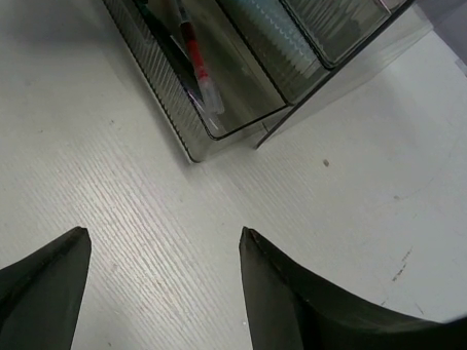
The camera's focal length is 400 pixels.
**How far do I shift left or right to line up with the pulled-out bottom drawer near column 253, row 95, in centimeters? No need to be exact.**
7 cm to the right

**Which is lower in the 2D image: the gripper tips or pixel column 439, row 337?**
Pixel column 439, row 337

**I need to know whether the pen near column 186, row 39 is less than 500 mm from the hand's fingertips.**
Yes

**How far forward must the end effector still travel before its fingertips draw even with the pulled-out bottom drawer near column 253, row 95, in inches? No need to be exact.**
8 in

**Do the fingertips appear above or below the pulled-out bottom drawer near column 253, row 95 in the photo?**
Below

